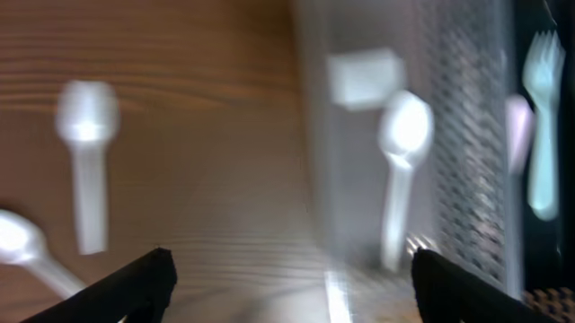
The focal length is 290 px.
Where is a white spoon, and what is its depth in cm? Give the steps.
Position in the image: (88, 112)
Opposite edges: (76, 232), (91, 81)
Span in the image = √((91 - 76)² + (232 - 81)²) = 152 px
Physical span ≈ 15.0 cm
Depth = focal length × physical span / span in the image = 290 × 15.0 / 152 = 28.6 cm
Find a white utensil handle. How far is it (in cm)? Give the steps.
Position in the image: (393, 221)
Opposite edges: (389, 269), (401, 167)
Span in the image = √((401 - 389)² + (269 - 167)²) = 103 px
Physical span ≈ 10.3 cm
Depth = focal length × physical span / span in the image = 290 × 10.3 / 103 = 29.0 cm
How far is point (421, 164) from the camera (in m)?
0.281
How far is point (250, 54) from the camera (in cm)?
27.5
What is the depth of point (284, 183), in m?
0.285
